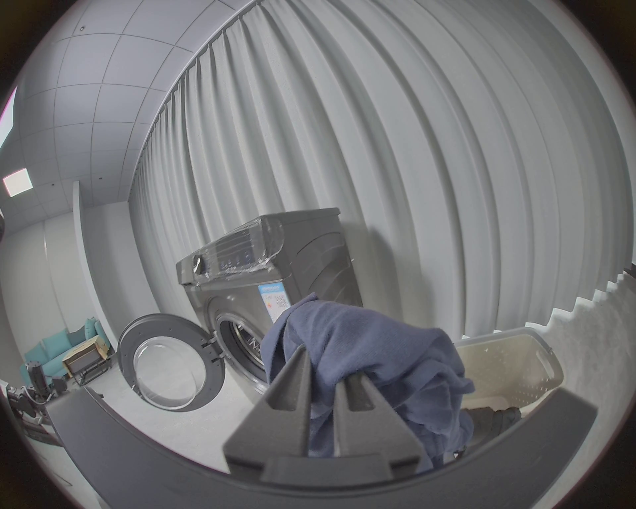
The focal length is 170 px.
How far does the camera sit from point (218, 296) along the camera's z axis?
1.539ft

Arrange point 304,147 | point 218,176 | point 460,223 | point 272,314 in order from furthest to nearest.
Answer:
point 218,176
point 304,147
point 460,223
point 272,314

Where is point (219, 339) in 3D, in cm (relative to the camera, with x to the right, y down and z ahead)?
(-40.0, 34.3, 58.8)

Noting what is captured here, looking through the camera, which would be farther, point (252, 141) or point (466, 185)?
point (252, 141)

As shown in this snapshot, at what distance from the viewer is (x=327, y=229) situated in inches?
20.97

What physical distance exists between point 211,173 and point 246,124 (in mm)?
446

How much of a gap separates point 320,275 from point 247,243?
19.7cm

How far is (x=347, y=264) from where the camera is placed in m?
0.624

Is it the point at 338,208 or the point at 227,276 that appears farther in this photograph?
the point at 338,208

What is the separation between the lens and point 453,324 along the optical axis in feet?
2.191

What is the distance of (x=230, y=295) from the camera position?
418 millimetres

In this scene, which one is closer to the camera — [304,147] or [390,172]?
[390,172]

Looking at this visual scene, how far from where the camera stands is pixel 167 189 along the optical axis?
1.428 m

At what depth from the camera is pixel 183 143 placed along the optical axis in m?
1.135

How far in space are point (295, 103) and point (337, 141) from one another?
29.3cm

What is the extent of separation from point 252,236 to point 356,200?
1.982 ft

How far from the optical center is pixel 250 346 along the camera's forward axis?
2.181 feet

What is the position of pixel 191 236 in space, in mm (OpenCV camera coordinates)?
(-1130, -154, 1314)

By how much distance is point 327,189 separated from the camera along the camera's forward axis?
75.1 cm

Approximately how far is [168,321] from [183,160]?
1413 millimetres

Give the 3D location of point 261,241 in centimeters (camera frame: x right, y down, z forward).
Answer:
(-10.6, -2.4, 30.7)

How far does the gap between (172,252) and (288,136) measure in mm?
1880

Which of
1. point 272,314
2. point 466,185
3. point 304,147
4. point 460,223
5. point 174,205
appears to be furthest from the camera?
point 174,205
